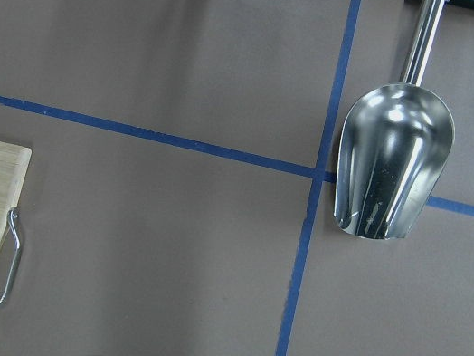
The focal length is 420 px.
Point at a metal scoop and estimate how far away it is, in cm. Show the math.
Location: (398, 129)
Edges: (363, 96), (453, 131)
Size in the image = √((453 − 363)² + (131 − 96)²) = 97 px
True size ≈ 8.4 cm
Depth = focal length × true size ÷ size in the image = 420 × 8.4 ÷ 97 = 36.4 cm
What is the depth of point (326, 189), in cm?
41.5
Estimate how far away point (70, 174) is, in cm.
42.9
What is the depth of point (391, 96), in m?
0.379
